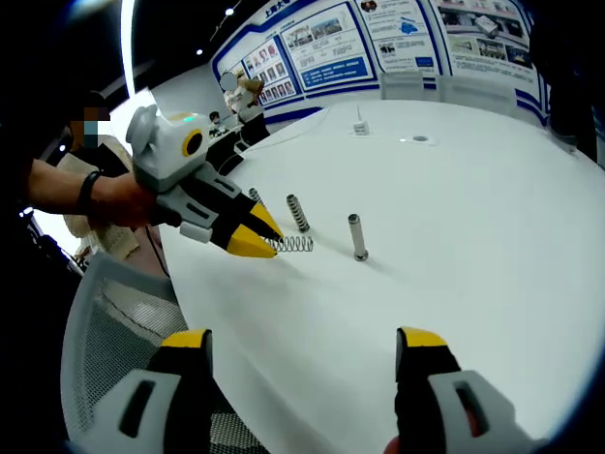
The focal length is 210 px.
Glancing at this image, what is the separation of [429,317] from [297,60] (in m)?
3.113

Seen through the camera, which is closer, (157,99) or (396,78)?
(396,78)

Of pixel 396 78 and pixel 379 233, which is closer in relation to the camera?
pixel 379 233

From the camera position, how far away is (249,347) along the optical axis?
18.4cm

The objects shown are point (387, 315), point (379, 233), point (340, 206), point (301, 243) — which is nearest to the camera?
point (387, 315)

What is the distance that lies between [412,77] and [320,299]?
81.62 inches

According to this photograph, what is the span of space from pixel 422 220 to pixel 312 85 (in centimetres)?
287.8

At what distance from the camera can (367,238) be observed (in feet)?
0.801

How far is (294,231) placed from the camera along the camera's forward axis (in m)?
0.301

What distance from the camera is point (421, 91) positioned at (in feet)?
4.260

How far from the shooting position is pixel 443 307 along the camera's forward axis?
14.6 centimetres

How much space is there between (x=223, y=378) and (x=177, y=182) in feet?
0.688

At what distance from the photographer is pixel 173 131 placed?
0.129 meters

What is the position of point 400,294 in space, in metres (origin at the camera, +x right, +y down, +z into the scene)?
(0.095, 0.065, 0.175)

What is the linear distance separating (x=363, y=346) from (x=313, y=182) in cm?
31.2

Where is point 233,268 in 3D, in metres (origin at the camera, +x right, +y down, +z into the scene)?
(-0.102, 0.061, 0.286)

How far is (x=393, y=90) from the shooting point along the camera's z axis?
1485 mm

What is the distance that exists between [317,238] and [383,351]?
168 mm

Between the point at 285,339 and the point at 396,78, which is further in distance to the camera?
the point at 396,78

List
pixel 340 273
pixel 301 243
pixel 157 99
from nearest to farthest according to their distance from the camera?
pixel 340 273, pixel 301 243, pixel 157 99

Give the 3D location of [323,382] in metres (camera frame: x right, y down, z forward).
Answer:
(0.018, 0.133, 0.136)

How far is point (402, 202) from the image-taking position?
270 mm

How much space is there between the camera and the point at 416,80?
1.283 m
